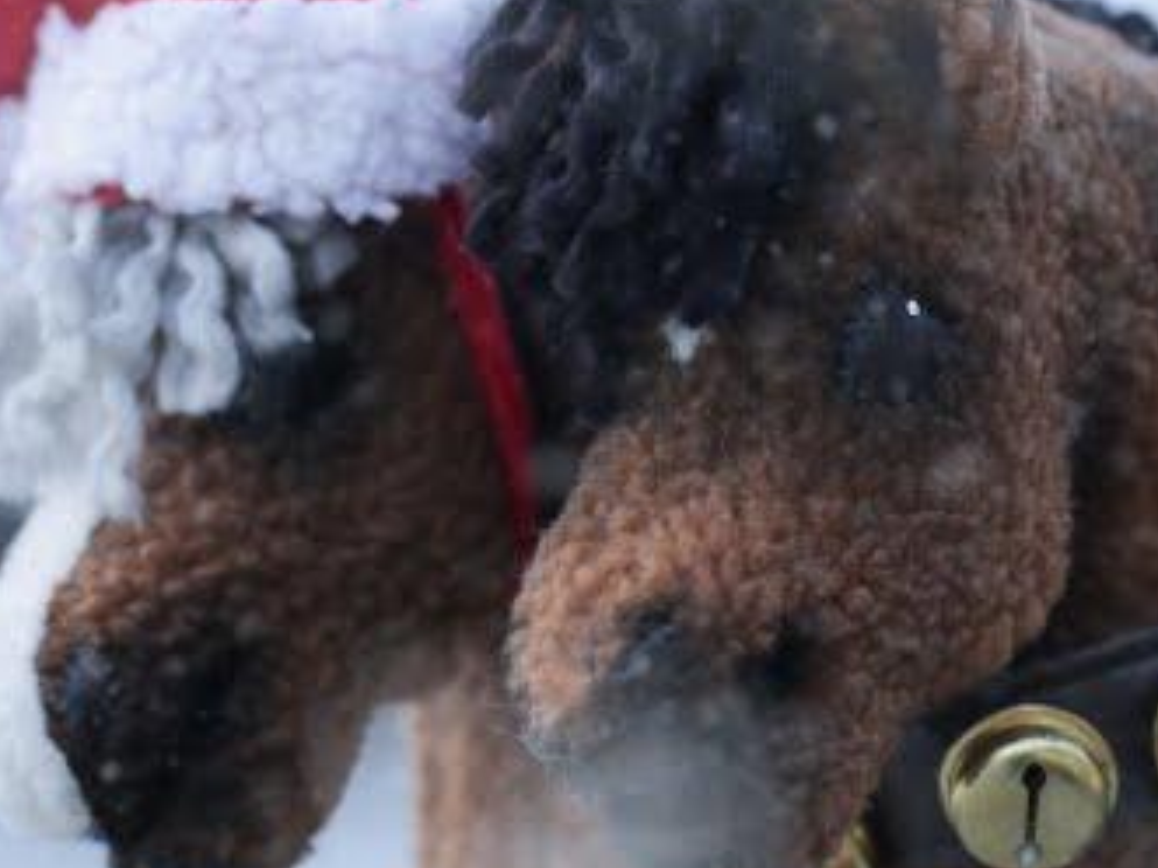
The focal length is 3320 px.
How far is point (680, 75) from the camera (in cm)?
41.6
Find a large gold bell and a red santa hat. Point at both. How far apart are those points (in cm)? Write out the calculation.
Large gold bell: at (1030, 789), depth ≈ 46.2 cm
Red santa hat: at (57, 117), depth ≈ 47.8 cm
Gap across the image ≈ 16.7 cm
Depth gap = 47.8 - 46.2 = 1.6 cm
Total distance = √(gap across the image² + depth gap²) = √(16.7² + 1.6²) = 16.8 cm
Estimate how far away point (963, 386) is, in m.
0.43
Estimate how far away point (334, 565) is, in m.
0.49
